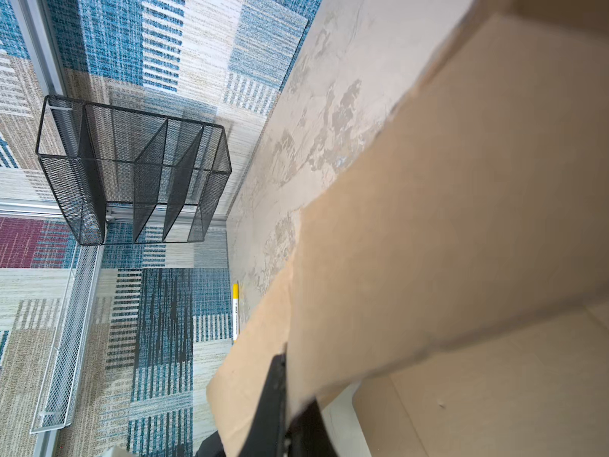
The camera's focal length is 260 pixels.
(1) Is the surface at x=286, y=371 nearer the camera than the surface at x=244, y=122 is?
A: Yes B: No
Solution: A: Yes
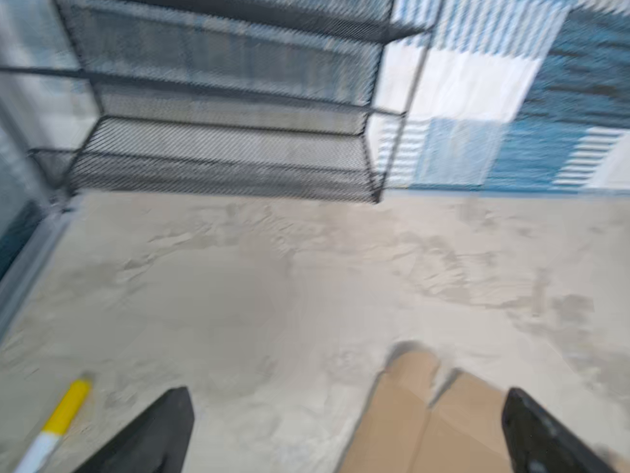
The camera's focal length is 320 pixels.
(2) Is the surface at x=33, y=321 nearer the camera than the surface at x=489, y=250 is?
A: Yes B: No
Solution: A: Yes
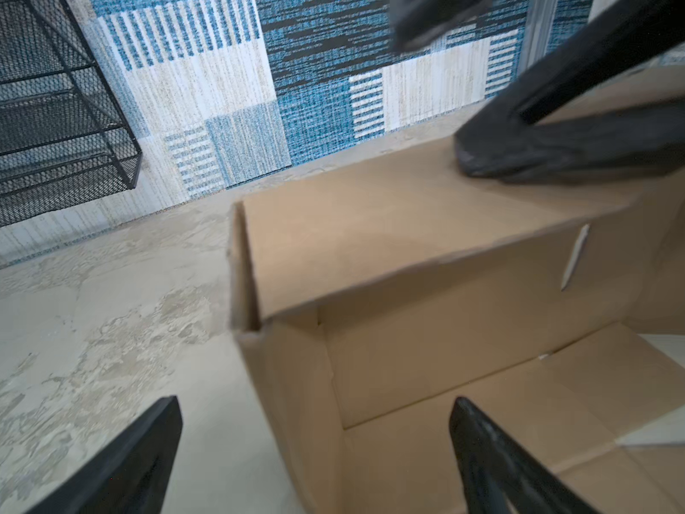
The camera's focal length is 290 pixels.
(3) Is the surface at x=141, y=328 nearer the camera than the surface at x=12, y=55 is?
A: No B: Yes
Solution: B: Yes
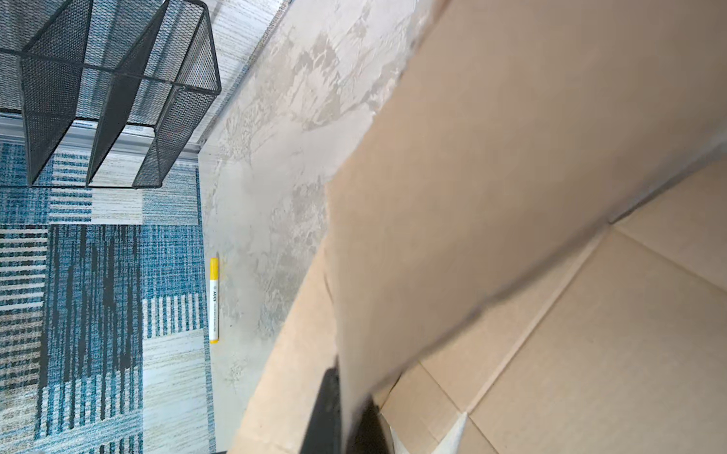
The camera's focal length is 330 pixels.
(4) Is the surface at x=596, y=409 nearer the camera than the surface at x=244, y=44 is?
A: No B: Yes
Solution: B: Yes
